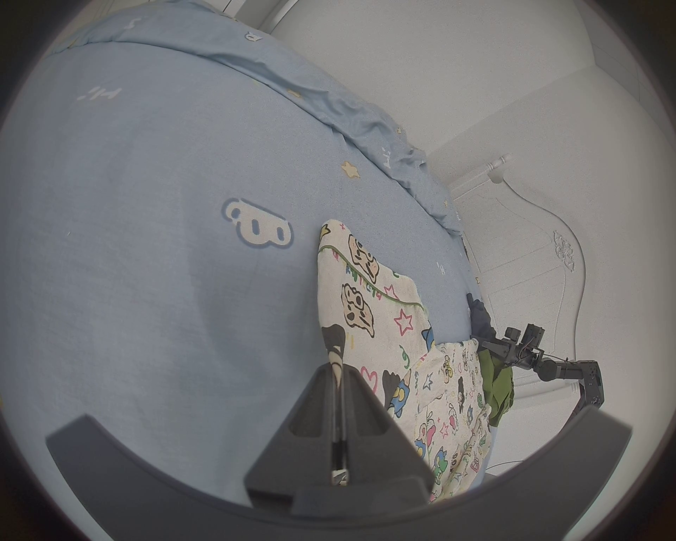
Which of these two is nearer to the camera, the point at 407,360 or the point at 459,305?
the point at 407,360

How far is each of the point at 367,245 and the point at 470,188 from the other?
131.7cm

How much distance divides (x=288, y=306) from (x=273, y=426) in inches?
2.79

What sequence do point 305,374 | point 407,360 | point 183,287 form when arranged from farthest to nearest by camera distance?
point 407,360
point 305,374
point 183,287

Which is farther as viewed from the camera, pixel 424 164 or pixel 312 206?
pixel 424 164

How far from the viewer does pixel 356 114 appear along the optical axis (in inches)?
11.85

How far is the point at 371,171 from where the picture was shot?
1.062ft

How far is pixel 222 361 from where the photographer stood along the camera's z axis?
0.245 ft

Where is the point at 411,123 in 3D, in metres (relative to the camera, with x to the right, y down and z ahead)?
(0.578, -1.164, 1.134)

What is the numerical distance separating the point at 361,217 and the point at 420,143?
1.657 metres

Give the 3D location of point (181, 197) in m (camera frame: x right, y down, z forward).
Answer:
(-0.096, -0.045, 0.086)

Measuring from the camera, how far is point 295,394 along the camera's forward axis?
92mm

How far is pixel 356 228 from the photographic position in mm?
204

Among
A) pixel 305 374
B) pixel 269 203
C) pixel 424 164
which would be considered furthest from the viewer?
pixel 424 164

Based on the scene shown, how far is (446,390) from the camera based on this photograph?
0.711 ft

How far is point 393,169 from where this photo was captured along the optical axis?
1.280 feet

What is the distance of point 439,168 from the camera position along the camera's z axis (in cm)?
130.2

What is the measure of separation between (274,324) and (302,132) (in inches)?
9.70

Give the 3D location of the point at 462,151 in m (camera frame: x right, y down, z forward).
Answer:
(1.004, -0.966, 1.132)

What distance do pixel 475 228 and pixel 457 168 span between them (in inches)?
22.86

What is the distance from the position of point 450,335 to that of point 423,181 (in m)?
0.429

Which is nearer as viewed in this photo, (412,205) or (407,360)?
(407,360)

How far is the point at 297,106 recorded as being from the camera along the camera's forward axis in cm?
23.7
